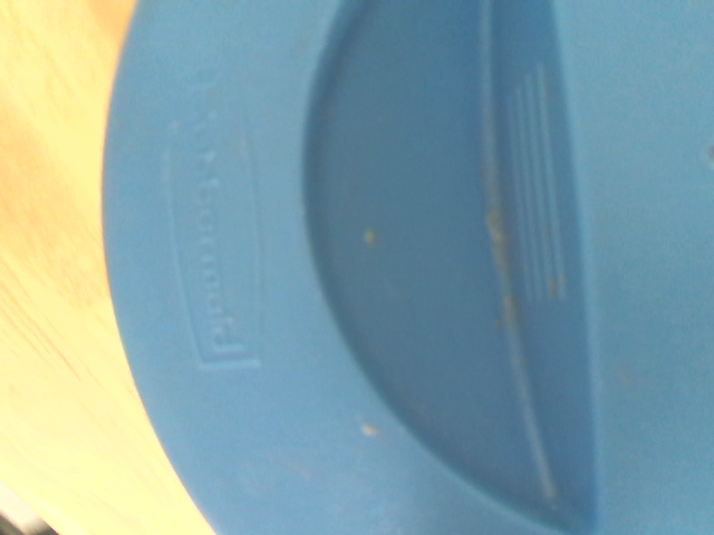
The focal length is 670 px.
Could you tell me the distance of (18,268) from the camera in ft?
1.245

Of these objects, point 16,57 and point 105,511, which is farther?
point 105,511

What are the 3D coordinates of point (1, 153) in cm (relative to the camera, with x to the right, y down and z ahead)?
(-18.3, -5.6, 35.1)

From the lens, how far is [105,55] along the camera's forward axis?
341mm

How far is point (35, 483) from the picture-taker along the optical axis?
441 mm

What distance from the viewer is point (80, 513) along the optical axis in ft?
1.513

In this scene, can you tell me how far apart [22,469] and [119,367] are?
9.5cm

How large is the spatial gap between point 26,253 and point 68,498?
0.593 ft

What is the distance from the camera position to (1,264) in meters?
0.376

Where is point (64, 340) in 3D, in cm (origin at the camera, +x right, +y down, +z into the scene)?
(-17.5, 4.7, 40.6)

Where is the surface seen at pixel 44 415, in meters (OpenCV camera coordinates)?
(-0.195, 0.095, 0.423)

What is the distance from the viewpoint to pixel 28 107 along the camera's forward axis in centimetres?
34.4

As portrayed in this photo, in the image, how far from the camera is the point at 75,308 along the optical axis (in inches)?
15.68

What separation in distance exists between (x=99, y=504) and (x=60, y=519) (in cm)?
2.7

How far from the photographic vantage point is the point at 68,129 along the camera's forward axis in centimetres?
35.4

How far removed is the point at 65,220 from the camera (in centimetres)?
37.4

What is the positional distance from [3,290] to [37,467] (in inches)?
5.05

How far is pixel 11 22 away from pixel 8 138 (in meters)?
0.058

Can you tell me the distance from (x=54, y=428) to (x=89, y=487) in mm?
55
